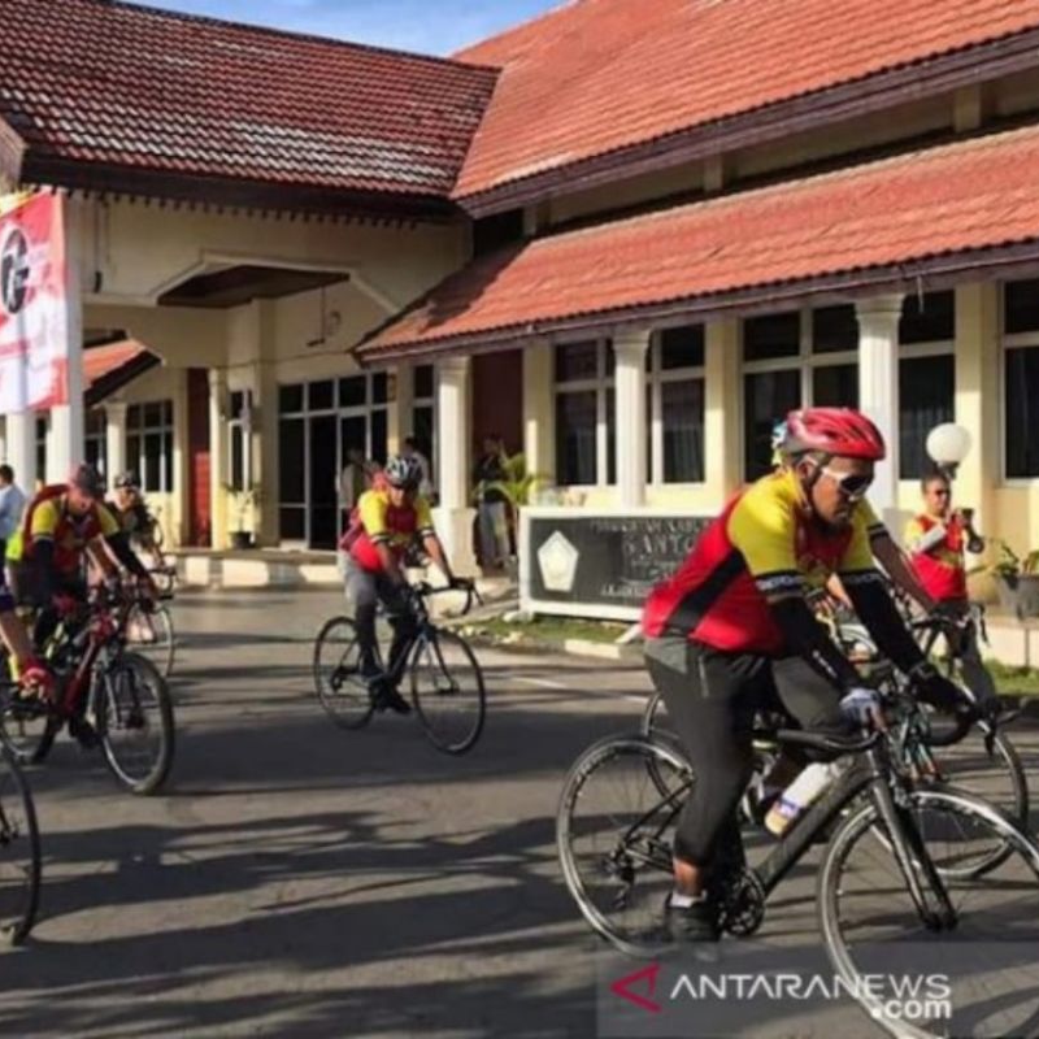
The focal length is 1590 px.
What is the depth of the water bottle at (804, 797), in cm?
499.6
